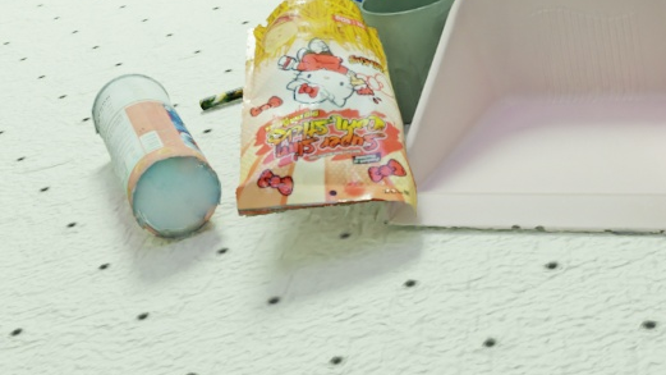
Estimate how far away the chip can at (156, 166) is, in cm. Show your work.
Opposite edges: (116, 77), (194, 232)
Actual span across the view ≈ 14.3 cm
Apparent span = sqrt((194 - 116)^2 + (232 - 77)^2) = 174 px
Focal length ≈ 1170 px
Distance from the camera = focal length * actual span / apparent span = 1170 * 14.3 / 174 = 96.2 cm
